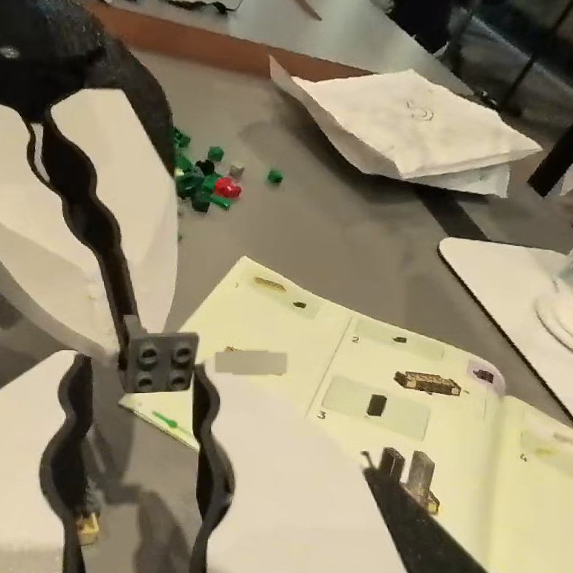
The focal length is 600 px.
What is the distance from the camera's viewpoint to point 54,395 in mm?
101

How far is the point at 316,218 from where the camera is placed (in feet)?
1.695

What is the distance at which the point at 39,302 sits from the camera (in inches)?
5.22

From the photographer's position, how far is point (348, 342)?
39.4 centimetres

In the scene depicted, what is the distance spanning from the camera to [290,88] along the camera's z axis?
624mm

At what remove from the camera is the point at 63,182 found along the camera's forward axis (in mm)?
173

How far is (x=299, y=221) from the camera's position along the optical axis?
0.502 metres
